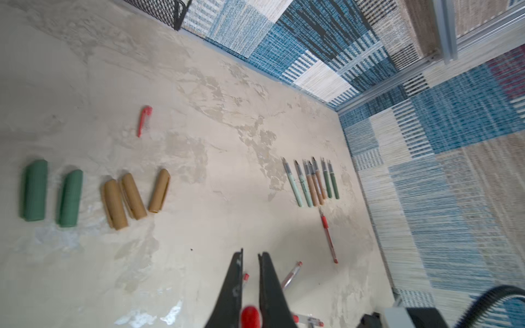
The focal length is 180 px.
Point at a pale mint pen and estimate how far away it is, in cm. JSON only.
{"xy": [285, 163], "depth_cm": 47.5}
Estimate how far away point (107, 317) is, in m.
0.197
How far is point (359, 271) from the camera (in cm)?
55.1
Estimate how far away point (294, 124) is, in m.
0.568
